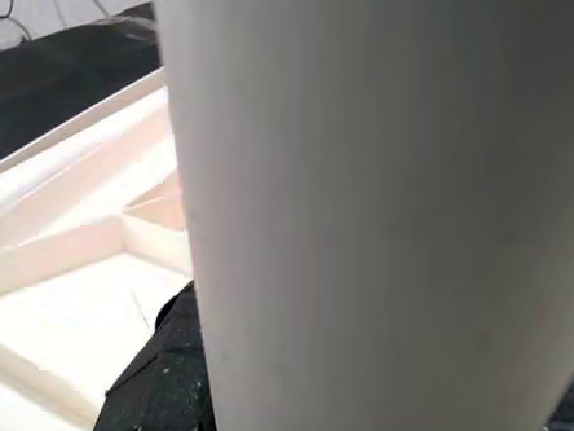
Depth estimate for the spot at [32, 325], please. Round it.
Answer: 0.31m.
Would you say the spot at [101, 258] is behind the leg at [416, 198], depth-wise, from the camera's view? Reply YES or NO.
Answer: YES.
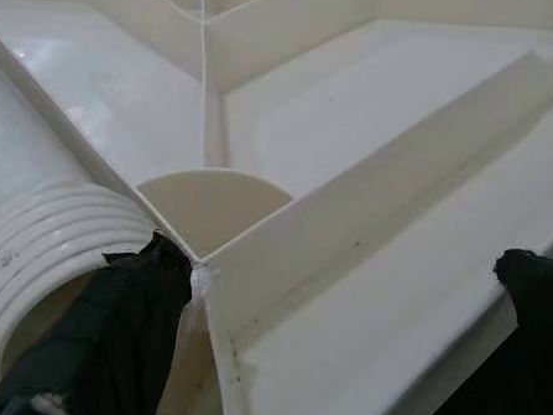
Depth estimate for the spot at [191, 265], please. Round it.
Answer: 0.10m.
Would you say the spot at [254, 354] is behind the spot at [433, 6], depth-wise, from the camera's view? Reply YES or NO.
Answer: NO.
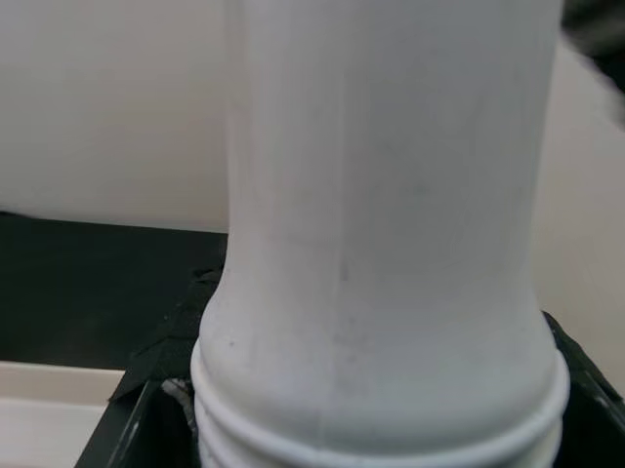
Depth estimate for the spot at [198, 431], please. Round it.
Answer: 0.06m.
